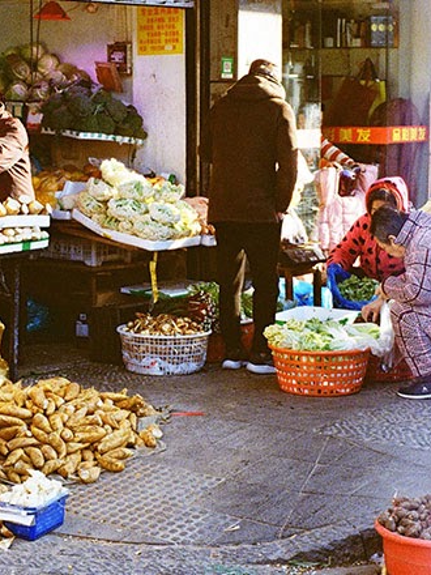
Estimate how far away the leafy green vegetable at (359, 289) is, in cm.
1134.4
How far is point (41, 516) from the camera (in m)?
6.691
